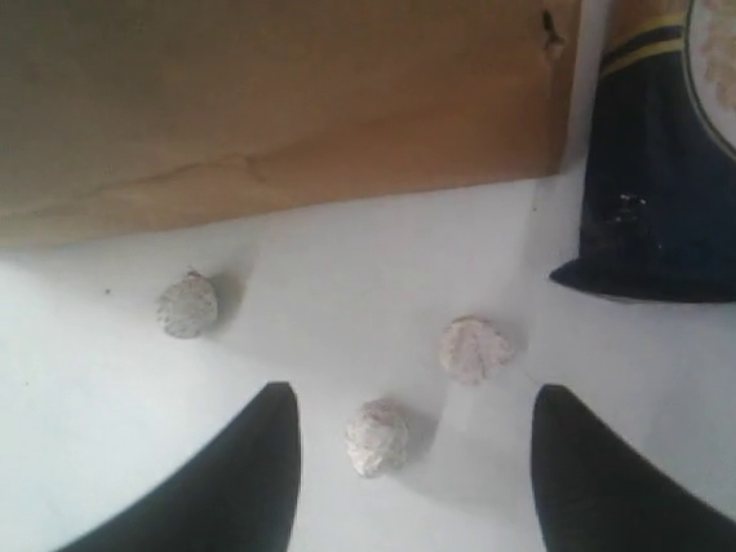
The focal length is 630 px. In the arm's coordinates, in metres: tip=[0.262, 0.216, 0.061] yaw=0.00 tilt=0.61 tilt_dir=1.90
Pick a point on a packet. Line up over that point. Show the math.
Packet: at (704, 168)
Where the gripper would land: (457, 449)
Error right in the picture: about 0.062 m
Error up in the picture: about 0.066 m
Picture right, in the arm's axes = (cos(yaw), sin(yaw)) = (cos(0.00), sin(0.00)) = (1.000, 0.000)
Picture up, in the arm's axes = (-sin(yaw), cos(yaw)) = (0.000, 1.000)
Move = error right * picture right + error up * picture up = 0.062 * (1.000, 0.000) + 0.066 * (0.000, 1.000) = (0.062, 0.066) m
Goal = tip + move = (0.262, 0.216) + (0.062, 0.066) = (0.324, 0.282) m
Distance to move = sqrt(0.062^2 + 0.066^2) = 0.091 m
Lined up already (within 0.02 m)? 0.091 >= 0.02, so no
